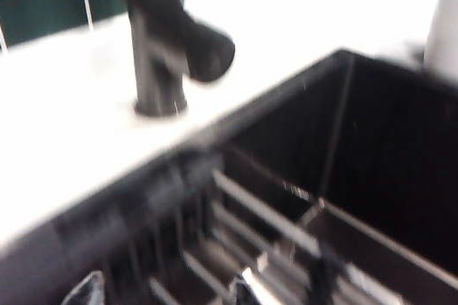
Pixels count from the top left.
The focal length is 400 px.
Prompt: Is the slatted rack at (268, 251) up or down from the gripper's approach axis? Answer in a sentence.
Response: In the end effector's frame, pointing straight at the slatted rack at (268, 251) requires the gripper to move down.

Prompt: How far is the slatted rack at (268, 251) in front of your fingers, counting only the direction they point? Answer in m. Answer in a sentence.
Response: To be level with the slatted rack at (268, 251), the gripper must still advance 0.136 metres.

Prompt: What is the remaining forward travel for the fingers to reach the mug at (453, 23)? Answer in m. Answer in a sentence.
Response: The axial distance from the jaws to the mug at (453, 23) is 0.336 metres.

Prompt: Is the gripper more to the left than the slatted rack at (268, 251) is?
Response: yep

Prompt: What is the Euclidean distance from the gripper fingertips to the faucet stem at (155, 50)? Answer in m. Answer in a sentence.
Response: The gap from the gripper tips to the faucet stem at (155, 50) is around 0.229 metres.

